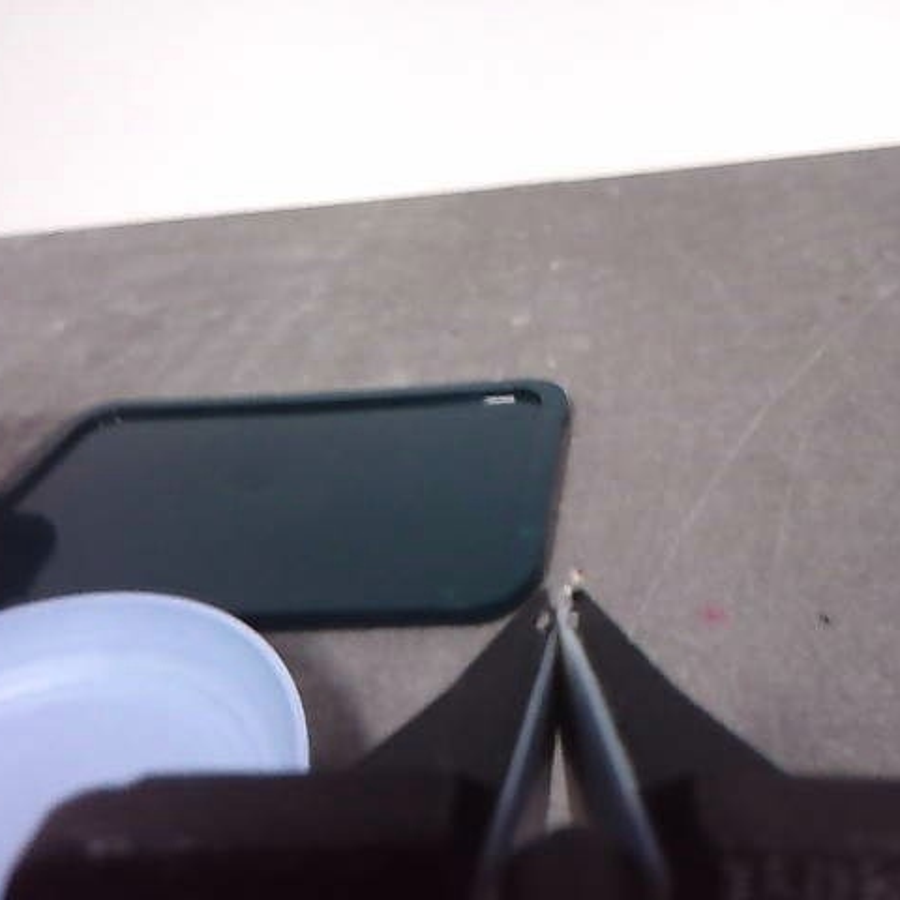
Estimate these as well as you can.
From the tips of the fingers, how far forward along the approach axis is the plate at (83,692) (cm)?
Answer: approx. 14.0 cm
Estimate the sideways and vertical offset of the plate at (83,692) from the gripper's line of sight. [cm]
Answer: left by 16.5 cm and down by 11.4 cm
